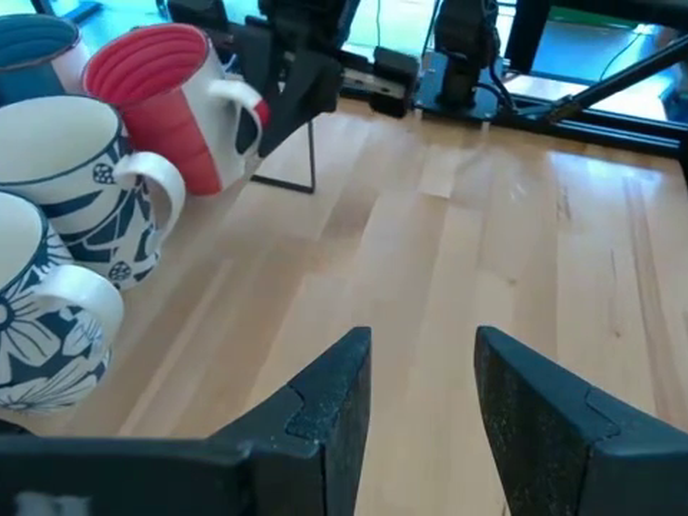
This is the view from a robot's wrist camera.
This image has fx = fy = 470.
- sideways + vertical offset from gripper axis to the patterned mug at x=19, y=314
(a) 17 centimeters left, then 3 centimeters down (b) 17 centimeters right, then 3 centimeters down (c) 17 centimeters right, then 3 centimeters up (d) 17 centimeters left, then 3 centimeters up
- a
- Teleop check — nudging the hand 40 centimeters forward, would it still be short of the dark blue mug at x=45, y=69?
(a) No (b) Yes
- a
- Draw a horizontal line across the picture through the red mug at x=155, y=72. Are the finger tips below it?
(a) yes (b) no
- a
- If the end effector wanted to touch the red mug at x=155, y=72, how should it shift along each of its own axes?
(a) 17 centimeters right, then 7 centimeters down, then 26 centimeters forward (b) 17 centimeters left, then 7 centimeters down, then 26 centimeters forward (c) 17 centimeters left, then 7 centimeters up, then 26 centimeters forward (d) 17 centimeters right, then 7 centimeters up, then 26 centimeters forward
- c
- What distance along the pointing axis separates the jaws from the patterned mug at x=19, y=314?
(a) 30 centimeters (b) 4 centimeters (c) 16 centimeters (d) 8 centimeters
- d
